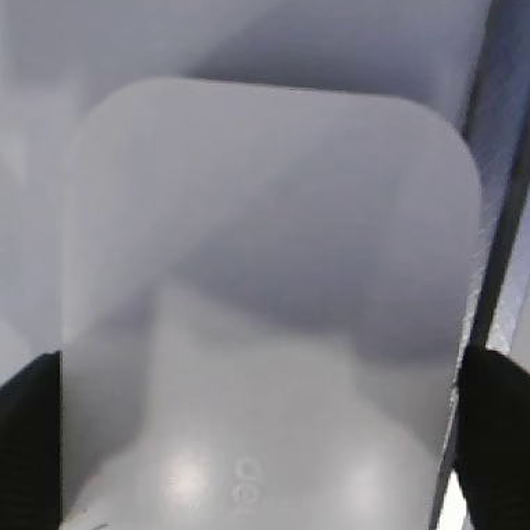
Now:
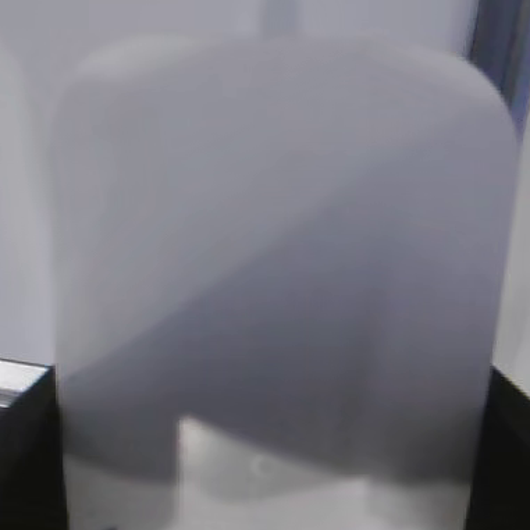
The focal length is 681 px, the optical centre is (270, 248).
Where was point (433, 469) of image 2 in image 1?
moved
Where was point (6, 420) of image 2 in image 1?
on the gripper
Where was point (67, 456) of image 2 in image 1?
on the gripper
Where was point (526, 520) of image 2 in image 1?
on the gripper
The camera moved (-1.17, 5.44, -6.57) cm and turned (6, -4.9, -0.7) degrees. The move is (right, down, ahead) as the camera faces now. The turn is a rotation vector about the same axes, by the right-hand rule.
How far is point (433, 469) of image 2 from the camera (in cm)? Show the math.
In image 1: it moved, so can't triangulate
Depth by eye ≈ 10.3 cm
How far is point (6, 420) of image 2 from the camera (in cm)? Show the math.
In image 1: it moves with the camera, so can't triangulate
Depth by eye ≈ 9.3 cm
